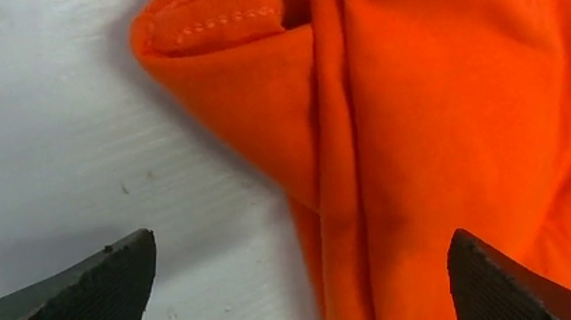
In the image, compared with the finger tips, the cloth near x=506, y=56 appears higher.
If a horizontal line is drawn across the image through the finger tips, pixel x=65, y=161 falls above it.
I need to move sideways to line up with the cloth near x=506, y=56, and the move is 67 mm right.
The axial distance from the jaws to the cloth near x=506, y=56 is 63 mm.
